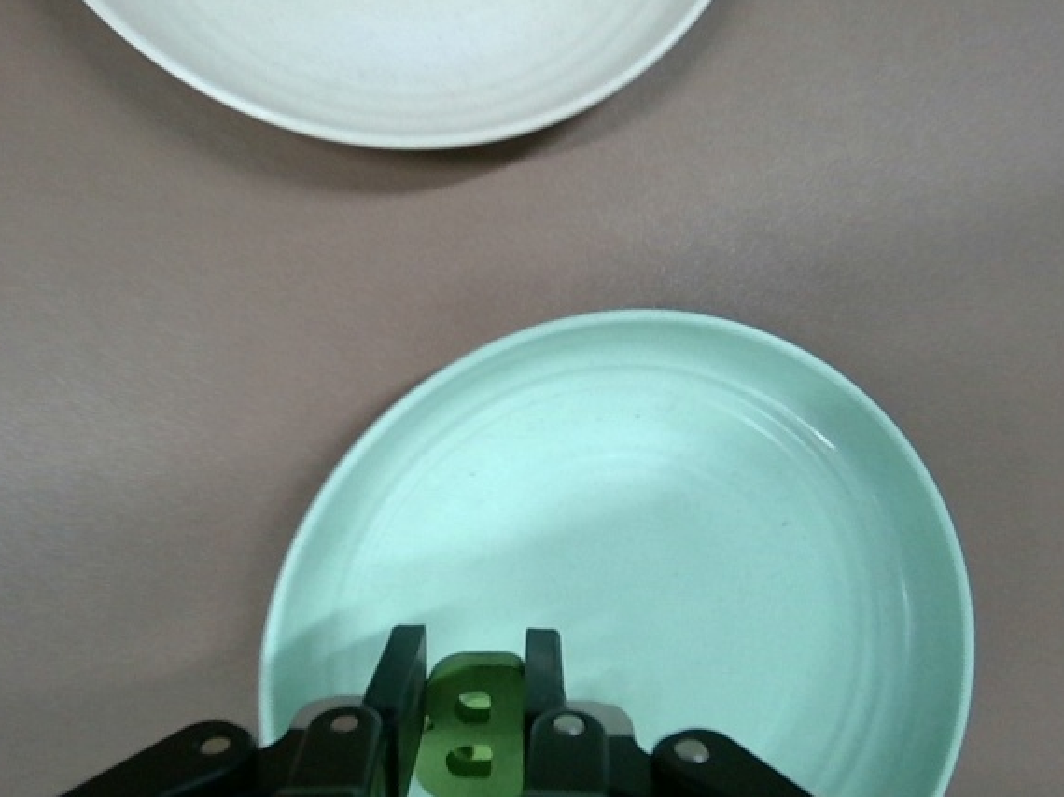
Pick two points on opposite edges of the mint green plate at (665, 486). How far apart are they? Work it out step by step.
True span ≈ 18.8 cm
Edge pixels: (318, 498), (972, 615)
Span in the image = sqrt((972 - 318)^2 + (615 - 498)^2) = 664 px
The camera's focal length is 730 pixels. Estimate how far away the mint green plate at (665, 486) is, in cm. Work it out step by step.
Depth = focal length * true span / span in the image = 730 * 18.8 / 664 = 20.7 cm
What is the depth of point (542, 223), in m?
0.210
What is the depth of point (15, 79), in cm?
18.8
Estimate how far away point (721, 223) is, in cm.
21.7
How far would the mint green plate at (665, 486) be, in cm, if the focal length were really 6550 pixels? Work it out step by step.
Depth = focal length * true span / span in the image = 6550 * 18.8 / 664 = 185.5 cm
